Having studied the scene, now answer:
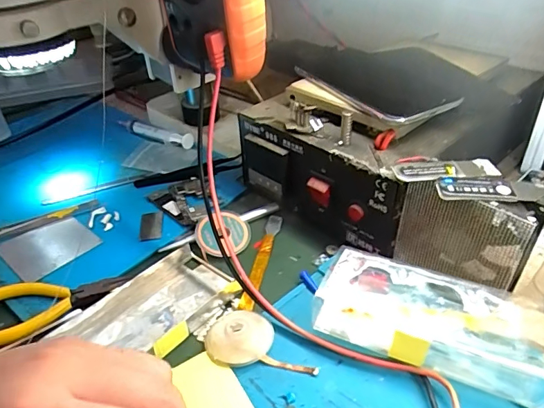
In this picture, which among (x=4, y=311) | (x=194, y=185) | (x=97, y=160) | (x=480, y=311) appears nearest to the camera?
(x=480, y=311)

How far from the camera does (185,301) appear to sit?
0.324 metres

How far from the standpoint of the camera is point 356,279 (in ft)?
0.951

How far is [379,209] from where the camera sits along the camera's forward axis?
31.1 cm

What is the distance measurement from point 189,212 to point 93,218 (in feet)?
0.299

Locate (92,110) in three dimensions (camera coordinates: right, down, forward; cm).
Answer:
(-22.9, -11.8, 55.8)

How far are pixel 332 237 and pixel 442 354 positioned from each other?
12.3 cm

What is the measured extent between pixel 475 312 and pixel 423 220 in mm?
67

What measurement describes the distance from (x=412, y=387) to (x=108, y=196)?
1.047 feet

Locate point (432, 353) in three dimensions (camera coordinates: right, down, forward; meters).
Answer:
(0.098, 0.091, 0.268)

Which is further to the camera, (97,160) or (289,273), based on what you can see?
(97,160)

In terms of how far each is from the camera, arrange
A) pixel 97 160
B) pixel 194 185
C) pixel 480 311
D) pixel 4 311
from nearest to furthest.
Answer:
pixel 480 311 → pixel 4 311 → pixel 194 185 → pixel 97 160

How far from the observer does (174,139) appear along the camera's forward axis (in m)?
0.492

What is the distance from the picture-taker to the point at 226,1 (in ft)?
0.890

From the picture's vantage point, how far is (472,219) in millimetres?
272

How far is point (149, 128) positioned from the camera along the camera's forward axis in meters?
0.513

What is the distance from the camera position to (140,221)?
15.95 inches

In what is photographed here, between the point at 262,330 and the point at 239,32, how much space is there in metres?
0.197

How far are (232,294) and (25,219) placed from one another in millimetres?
211

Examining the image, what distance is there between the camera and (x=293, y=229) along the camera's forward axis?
38.5 cm

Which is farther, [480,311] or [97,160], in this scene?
[97,160]

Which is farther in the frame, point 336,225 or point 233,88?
point 233,88

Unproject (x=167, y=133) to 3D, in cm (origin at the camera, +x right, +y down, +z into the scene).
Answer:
(-11.9, -8.0, 49.9)
